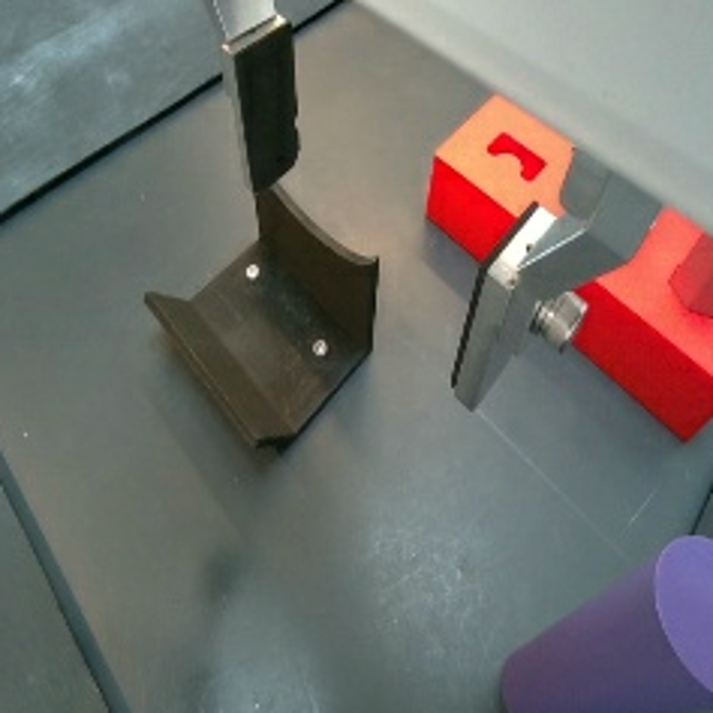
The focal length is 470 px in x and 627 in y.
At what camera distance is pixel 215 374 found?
29.6cm

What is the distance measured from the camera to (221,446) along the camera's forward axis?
1.018 ft

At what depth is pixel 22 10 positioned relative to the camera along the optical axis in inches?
15.50

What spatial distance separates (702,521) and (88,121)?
531 millimetres

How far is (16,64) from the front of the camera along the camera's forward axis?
0.392 metres

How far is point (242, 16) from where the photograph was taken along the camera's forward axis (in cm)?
13.9

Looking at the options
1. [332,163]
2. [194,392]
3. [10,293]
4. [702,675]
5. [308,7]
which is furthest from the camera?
[308,7]

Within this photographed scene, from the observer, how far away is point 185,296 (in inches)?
14.26

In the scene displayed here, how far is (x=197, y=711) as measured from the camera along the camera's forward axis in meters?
0.246

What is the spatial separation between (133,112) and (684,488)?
505 millimetres

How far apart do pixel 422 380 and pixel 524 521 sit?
0.315 feet

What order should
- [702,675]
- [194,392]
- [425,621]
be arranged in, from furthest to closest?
1. [194,392]
2. [425,621]
3. [702,675]

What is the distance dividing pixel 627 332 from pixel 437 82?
0.930ft

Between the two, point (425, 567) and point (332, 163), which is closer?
point (425, 567)

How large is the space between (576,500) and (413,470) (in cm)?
10.4

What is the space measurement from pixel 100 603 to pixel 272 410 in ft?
0.429

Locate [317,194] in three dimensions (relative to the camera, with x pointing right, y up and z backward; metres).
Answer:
(-0.035, 0.108, -0.415)

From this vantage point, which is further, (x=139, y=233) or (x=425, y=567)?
(x=139, y=233)

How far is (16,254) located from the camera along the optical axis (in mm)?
376

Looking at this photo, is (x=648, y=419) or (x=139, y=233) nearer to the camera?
(x=648, y=419)

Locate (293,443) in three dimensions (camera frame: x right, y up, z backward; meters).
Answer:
(-0.042, -0.044, -0.313)

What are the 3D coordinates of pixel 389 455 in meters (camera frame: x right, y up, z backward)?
(0.022, -0.049, -0.312)

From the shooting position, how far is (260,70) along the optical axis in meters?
0.147
